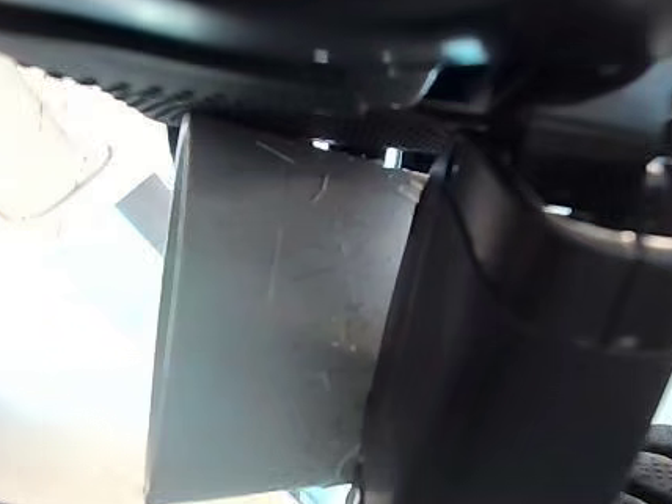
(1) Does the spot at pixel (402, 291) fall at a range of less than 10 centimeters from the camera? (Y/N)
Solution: Y.
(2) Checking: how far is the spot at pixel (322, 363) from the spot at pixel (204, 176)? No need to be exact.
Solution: Estimated: 4 centimeters.
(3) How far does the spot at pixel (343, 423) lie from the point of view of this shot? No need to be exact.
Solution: Its depth is about 9 centimeters.
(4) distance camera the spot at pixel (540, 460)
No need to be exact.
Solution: The depth is 5 centimeters.
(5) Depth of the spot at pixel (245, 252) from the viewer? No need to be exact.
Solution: 8 centimeters from the camera.
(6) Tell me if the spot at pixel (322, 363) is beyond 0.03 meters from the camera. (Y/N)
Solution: Y.
